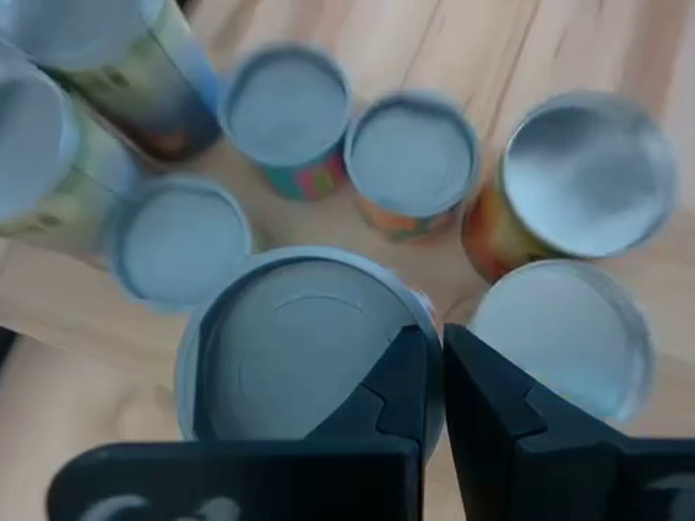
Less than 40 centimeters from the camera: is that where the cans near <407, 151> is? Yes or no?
Yes.
